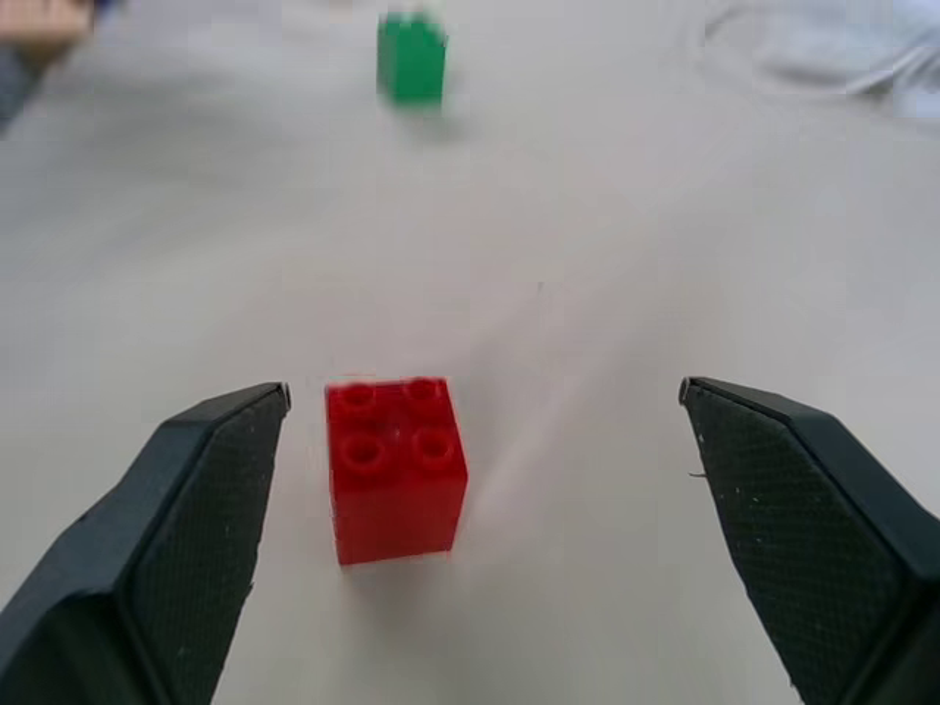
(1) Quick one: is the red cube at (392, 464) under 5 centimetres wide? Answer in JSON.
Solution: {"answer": true}
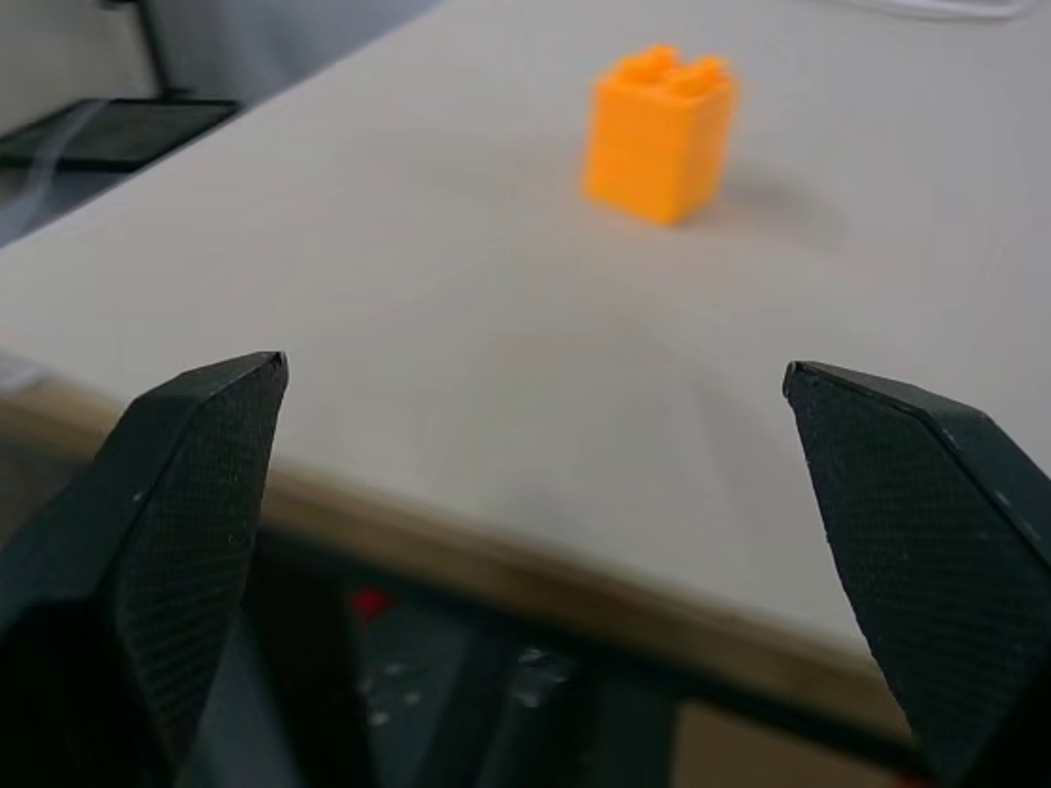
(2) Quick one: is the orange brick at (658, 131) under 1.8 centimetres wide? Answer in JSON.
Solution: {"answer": false}
